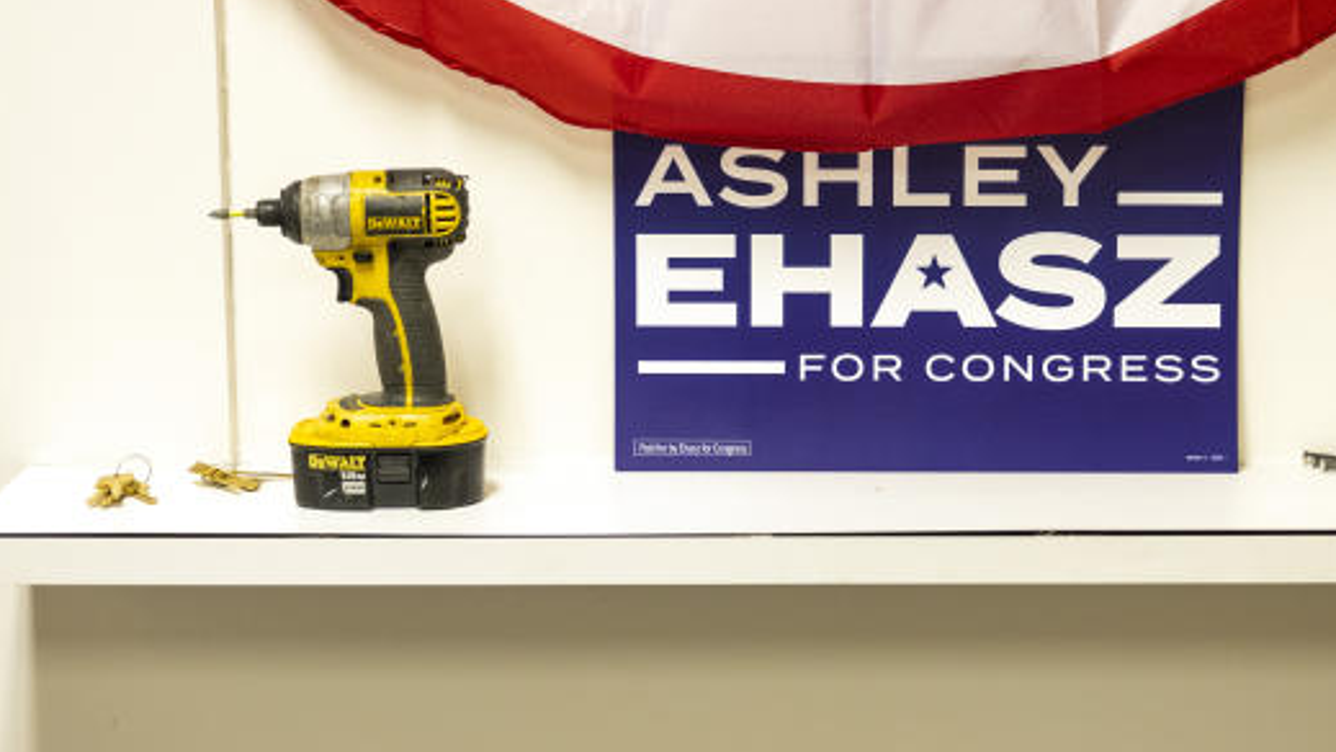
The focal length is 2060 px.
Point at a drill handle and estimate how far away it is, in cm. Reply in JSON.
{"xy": [410, 328], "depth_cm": 145.8}
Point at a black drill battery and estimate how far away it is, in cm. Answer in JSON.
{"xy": [389, 477], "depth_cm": 143.6}
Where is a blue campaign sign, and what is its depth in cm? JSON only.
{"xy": [933, 305], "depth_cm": 155.3}
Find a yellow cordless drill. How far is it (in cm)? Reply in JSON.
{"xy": [405, 341], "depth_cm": 145.7}
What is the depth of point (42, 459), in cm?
157.0
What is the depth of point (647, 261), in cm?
155.0
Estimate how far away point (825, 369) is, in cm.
155.8
